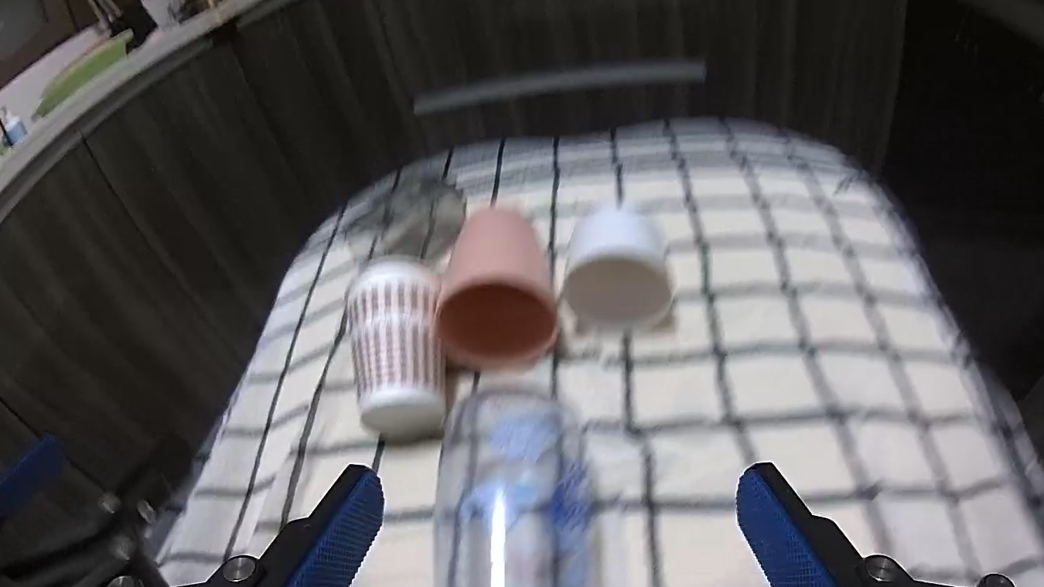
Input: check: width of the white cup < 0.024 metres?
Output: no
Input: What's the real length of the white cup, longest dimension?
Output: 0.082 metres
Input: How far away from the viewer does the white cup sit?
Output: 0.278 metres
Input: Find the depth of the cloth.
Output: 0.260 metres
